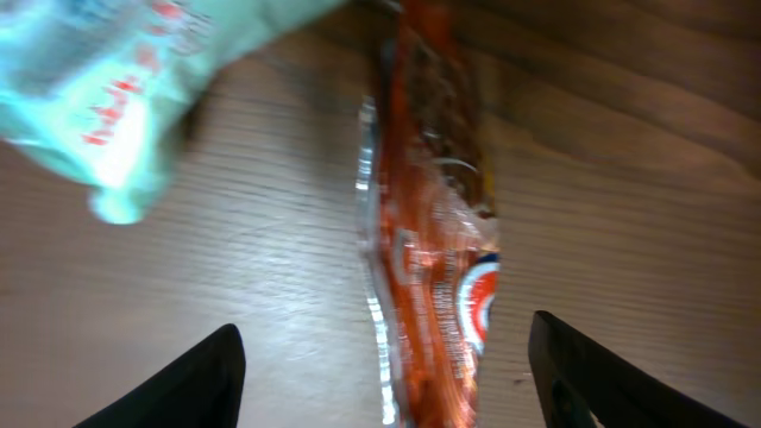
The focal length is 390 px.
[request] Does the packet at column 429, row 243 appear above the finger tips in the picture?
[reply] Yes.
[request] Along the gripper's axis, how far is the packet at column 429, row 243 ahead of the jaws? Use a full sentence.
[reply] The axial distance from the jaws to the packet at column 429, row 243 is 27 mm.
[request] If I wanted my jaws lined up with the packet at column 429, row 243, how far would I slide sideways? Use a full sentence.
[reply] To be in line with the packet at column 429, row 243, the fingertips should slide 15 mm to the right.
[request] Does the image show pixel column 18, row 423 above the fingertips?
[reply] No.
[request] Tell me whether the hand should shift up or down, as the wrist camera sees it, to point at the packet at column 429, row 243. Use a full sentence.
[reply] Aiming the end effector at the packet at column 429, row 243 requires, in the camera image, a move up.
